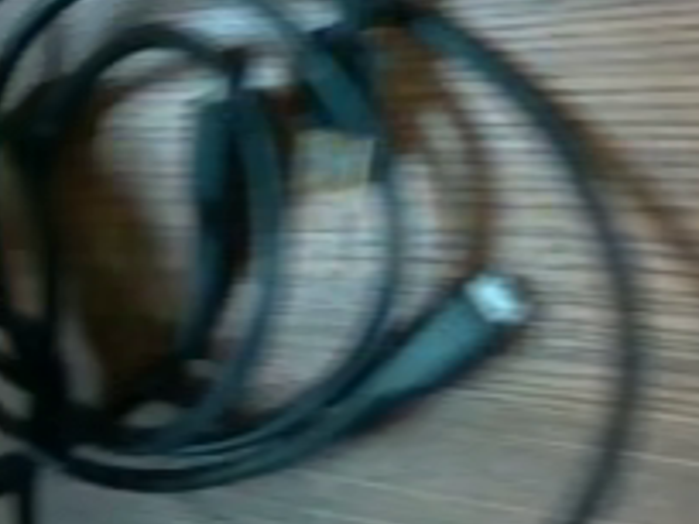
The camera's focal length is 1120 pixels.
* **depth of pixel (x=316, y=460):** 0.251 m
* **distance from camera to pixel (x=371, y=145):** 0.234 m
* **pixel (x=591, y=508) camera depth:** 0.220 m
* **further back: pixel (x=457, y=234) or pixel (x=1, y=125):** pixel (x=1, y=125)
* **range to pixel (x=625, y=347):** 0.213 m
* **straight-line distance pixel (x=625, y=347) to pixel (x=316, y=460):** 0.076 m
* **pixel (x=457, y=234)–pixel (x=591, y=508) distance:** 0.061 m
